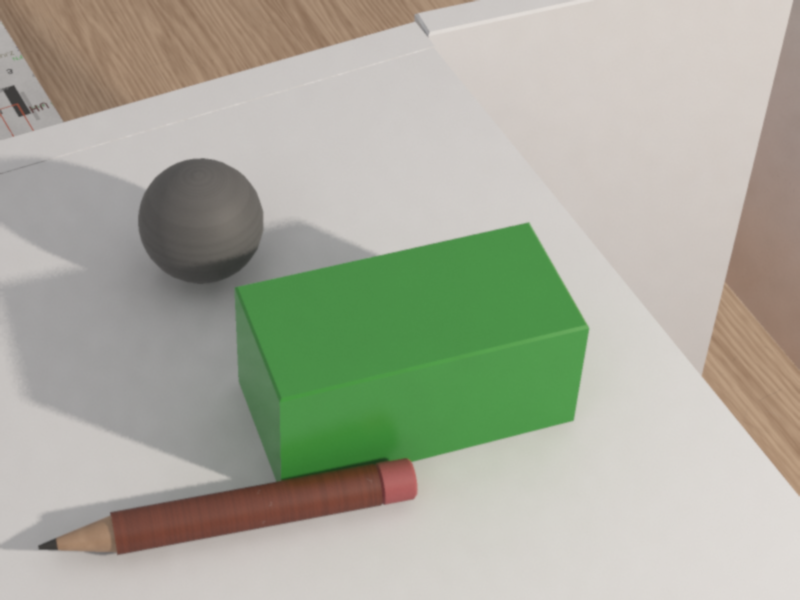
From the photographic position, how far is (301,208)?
598mm

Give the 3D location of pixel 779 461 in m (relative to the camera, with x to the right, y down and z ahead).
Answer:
(0.229, 0.098, 1.070)

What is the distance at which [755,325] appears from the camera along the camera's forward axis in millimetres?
1147

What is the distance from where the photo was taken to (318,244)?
0.587 metres

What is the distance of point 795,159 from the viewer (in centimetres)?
125.6

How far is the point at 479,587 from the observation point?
19.51 inches

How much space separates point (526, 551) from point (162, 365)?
128 millimetres

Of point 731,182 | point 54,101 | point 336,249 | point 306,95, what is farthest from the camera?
point 54,101

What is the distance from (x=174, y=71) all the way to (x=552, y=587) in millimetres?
868

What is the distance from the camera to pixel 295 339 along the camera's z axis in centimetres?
49.9

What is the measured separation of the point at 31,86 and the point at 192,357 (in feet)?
1.045

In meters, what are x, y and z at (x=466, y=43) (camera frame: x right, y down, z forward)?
(0.025, -0.098, 0.677)

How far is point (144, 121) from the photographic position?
62.5cm

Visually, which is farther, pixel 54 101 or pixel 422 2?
pixel 422 2

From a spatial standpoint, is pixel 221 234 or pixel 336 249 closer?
pixel 221 234

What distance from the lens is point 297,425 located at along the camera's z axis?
1.619 feet

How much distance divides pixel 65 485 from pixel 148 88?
80.5 centimetres
